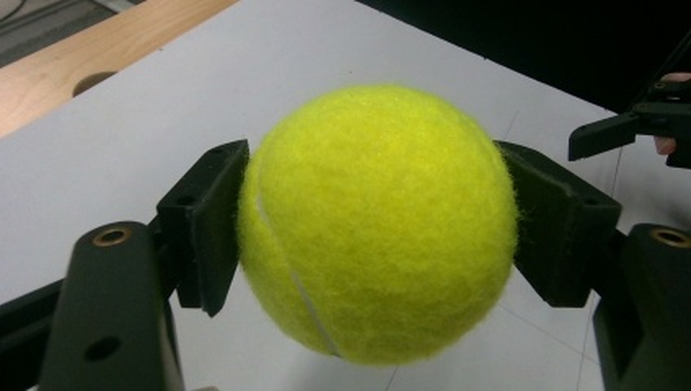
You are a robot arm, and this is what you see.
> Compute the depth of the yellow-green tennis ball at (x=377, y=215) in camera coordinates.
7.2 cm.
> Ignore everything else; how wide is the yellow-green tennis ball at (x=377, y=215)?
I'd estimate 6.8 cm.
